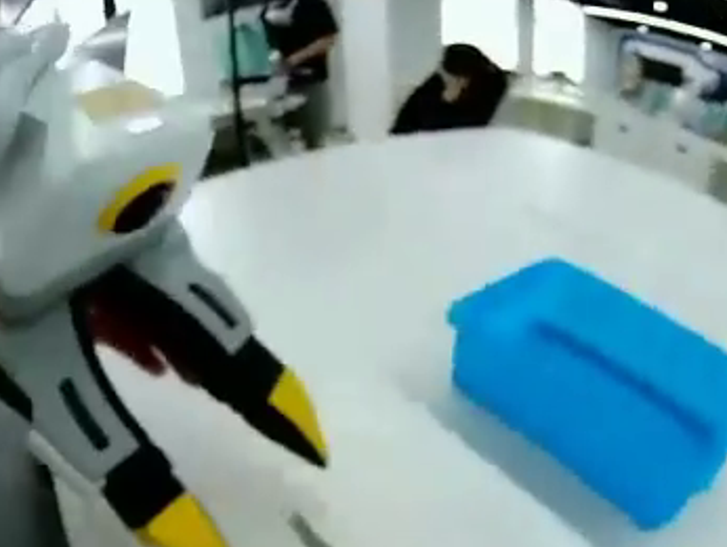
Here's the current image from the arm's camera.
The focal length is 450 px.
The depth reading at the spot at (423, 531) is 17.9cm.
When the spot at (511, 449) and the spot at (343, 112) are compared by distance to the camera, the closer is the spot at (511, 449).
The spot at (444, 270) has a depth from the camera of 40.2cm.
